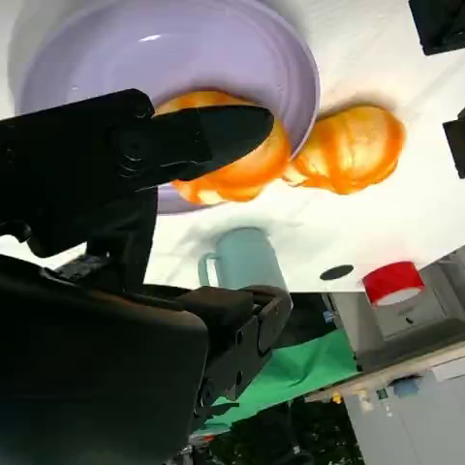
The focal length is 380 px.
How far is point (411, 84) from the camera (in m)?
0.29
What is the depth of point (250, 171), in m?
0.29
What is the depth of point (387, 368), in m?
1.82
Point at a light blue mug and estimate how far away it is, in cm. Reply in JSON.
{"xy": [240, 266], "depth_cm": 41.7}
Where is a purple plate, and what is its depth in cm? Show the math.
Pixel: (169, 58)
Edge pixels: (46, 43), (317, 83)
Size in pixels = sqrt((317 - 46)**2 + (83 - 43)**2) = 274 px
True size ~ 16.2 cm
Distance = focal length * true size / size in pixels = 380 * 16.2 / 274 = 22.5 cm
